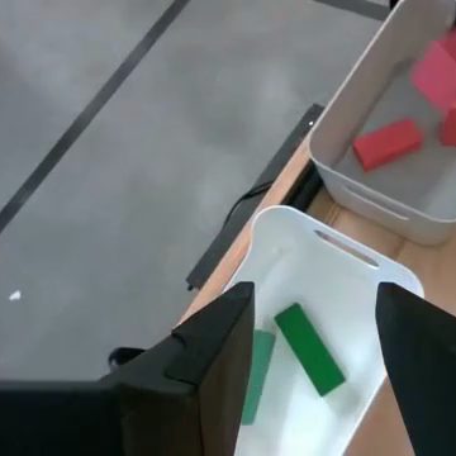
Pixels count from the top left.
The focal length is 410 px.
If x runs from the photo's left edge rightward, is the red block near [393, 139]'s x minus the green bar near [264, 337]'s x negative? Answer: no
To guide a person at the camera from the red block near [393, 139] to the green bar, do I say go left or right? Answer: left
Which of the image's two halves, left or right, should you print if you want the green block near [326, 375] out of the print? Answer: left
